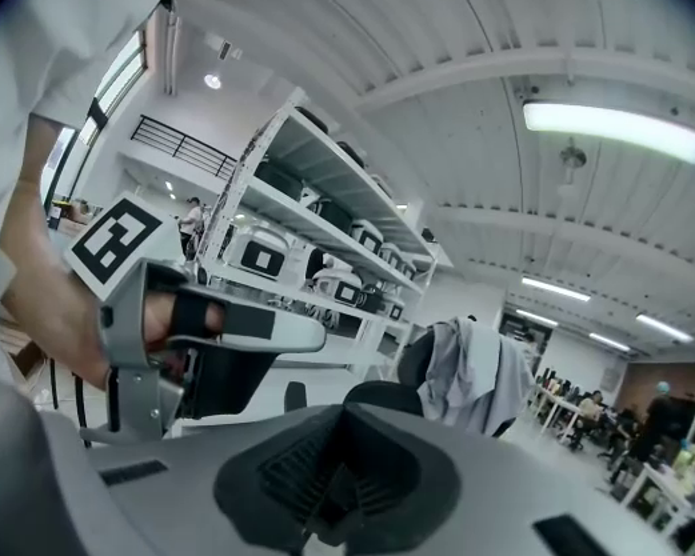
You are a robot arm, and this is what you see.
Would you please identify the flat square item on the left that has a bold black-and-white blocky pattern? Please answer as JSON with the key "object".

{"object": "fiducial marker"}

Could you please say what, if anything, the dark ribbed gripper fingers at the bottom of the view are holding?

The gripper fingers do not appear to be holding anything.

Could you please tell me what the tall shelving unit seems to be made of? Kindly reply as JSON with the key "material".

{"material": "metal"}

How distant is the garment near x=475, y=375 from the point at x=498, y=307 (metres)?

About 5.74 m.

At what distance from the camera does the garment near x=475, y=375 appear (metres)?

I'd estimate 0.24 m.

What's the range from the camera to the point at x=372, y=234 (metres)?

It's roughly 1.59 m from the lens.

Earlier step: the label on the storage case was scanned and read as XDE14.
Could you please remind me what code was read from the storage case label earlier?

The code read from the label was XDE14.

Who's closer to the camera, the point at x=215, y=172 or the point at x=299, y=220?

Looks like the point at x=299, y=220.

